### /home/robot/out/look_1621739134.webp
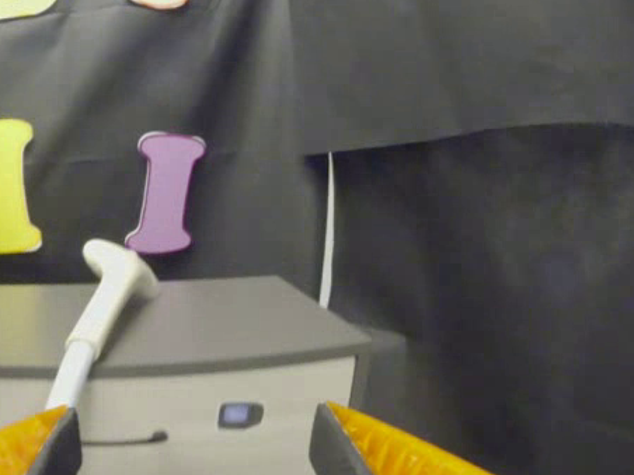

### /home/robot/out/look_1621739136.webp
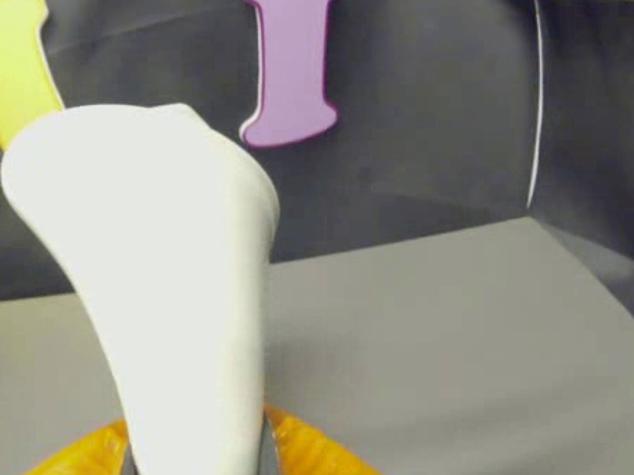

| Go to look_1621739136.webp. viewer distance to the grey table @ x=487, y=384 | 257 millimetres |
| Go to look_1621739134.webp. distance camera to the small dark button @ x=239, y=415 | 404 millimetres |
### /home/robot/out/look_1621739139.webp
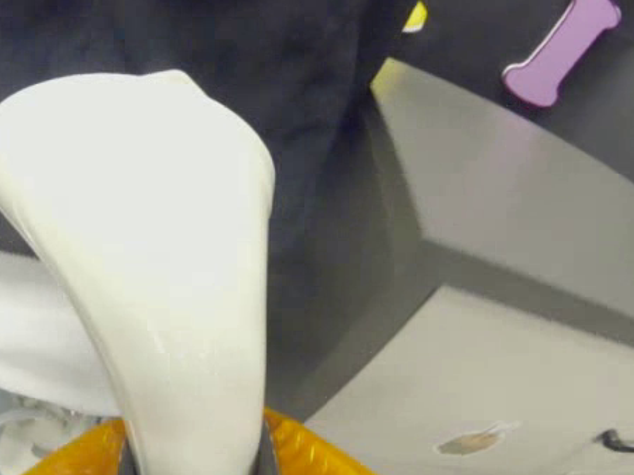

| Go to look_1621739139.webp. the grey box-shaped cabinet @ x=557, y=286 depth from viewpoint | 155 millimetres |
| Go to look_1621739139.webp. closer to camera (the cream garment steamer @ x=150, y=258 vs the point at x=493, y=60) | The cream garment steamer @ x=150, y=258 |
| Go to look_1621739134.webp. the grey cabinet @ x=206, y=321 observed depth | 482 millimetres |
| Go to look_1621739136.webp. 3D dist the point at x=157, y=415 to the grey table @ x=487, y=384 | 216 millimetres |
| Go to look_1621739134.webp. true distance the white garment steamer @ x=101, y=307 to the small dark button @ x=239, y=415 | 178 millimetres |
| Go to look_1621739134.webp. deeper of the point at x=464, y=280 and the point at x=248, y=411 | The point at x=464, y=280 |
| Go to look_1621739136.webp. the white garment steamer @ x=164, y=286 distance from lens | 120 millimetres |
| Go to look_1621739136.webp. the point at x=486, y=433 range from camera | 225 millimetres |
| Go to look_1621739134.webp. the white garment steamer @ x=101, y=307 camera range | 391 millimetres |
